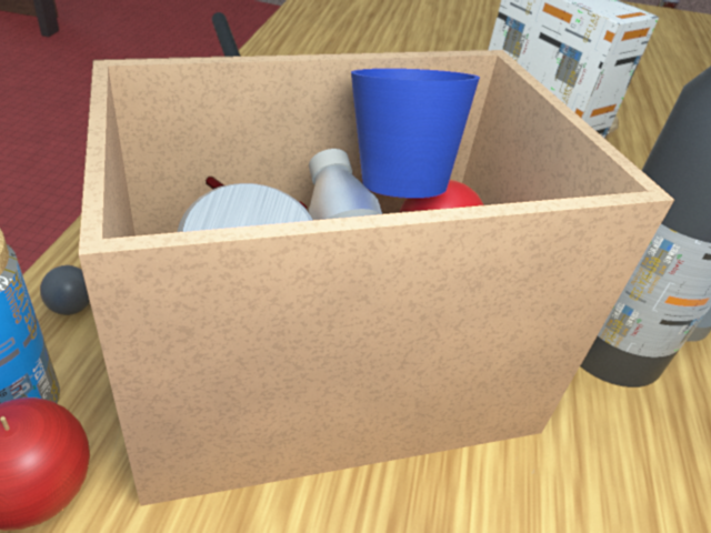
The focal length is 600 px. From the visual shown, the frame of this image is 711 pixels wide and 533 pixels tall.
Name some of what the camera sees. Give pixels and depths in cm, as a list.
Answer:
- cup (410, 128): 38.4 cm
- ball (64, 290): 47.9 cm

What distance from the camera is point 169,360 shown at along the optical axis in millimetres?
306

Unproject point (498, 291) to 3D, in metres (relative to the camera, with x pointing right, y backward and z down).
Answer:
(0.079, -0.344, 0.014)

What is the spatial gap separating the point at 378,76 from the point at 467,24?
0.81 meters

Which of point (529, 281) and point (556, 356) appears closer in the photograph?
point (529, 281)

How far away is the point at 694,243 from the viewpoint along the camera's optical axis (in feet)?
1.40

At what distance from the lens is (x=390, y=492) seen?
1.389ft

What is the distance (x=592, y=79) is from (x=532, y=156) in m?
0.27

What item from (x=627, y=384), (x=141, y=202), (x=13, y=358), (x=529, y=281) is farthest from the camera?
(x=627, y=384)

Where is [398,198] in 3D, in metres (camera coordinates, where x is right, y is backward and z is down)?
(0.037, -0.530, -0.060)

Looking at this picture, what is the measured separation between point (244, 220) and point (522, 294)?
0.551 ft

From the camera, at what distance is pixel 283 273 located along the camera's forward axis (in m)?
0.29

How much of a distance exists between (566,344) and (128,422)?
275 mm

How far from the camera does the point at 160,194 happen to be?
1.505ft

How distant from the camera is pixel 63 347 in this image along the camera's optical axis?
18.92 inches

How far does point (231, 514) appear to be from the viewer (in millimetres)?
396

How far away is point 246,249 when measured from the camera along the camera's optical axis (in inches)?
10.70
